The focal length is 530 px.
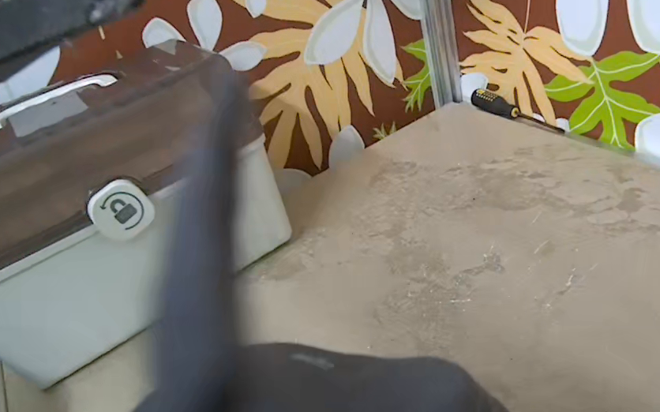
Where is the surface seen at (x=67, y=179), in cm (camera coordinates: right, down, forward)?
(-23.3, -1.8, 54.2)

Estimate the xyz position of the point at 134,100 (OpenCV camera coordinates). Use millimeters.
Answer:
(-180, -90, 566)

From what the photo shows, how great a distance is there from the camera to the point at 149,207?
0.56 metres

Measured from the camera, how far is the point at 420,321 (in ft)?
1.63

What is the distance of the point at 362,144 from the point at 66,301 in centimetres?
50.0

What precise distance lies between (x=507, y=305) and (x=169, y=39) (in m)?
0.52

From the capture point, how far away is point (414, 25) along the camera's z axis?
2.916 ft

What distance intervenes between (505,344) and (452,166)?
12.65 inches

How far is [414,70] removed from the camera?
913 mm

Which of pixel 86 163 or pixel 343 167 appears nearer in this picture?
pixel 86 163

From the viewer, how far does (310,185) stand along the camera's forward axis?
0.79 meters

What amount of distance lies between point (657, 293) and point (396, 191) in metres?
0.35

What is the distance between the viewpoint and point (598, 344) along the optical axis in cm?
40.9

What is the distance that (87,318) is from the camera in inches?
22.79

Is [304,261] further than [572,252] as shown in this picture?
Yes

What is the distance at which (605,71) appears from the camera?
65.5 cm

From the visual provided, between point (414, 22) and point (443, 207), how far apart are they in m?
0.37

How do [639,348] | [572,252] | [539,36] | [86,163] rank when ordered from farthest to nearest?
[539,36]
[86,163]
[572,252]
[639,348]

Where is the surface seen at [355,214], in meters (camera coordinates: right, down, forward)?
(0.038, 0.012, 0.693)

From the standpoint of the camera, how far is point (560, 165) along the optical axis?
0.65 m

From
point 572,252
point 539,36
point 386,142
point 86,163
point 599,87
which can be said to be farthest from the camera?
point 386,142

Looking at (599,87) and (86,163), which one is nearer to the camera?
(86,163)

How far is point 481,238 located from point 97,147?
0.39 metres
